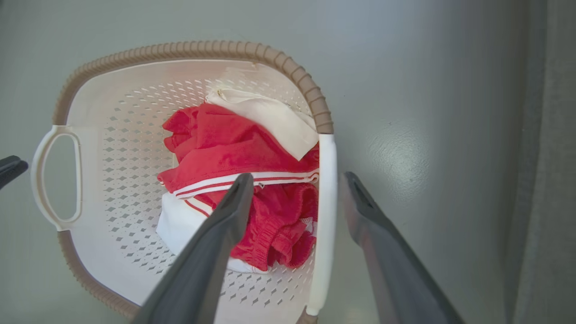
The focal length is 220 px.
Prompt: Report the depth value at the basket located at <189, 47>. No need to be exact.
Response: 16 centimeters

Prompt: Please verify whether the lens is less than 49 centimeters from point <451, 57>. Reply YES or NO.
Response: YES

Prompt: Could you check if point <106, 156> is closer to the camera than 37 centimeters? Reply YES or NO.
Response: YES

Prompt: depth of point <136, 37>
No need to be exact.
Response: 37 centimeters

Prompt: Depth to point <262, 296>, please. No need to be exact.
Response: 20 centimeters

